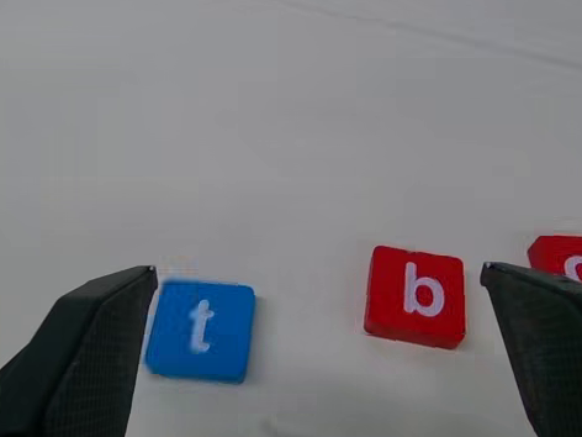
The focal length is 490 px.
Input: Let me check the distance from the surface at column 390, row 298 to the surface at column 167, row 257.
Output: Around 8.3 centimeters.
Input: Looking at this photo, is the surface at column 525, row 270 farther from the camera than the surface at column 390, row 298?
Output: No.
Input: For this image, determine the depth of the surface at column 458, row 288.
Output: Around 16.8 centimeters.
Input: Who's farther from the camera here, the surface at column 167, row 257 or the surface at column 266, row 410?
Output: The surface at column 167, row 257.
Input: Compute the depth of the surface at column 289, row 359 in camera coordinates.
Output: Around 16.1 centimeters.
